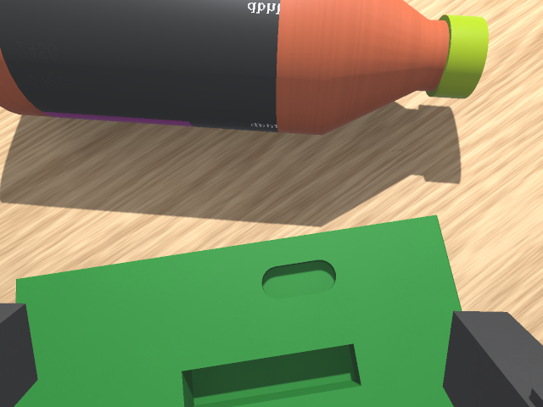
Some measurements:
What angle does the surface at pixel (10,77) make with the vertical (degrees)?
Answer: 25°
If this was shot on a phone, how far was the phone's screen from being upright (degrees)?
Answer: 74°
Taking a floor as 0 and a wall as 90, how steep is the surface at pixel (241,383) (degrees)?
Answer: 0°
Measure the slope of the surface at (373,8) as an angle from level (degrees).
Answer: 30°
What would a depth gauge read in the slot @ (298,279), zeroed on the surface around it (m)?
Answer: 0.004 m
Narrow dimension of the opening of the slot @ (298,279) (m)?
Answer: 0.012 m
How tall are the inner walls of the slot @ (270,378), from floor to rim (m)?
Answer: 0.013 m
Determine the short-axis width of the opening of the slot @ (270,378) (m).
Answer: 0.014 m
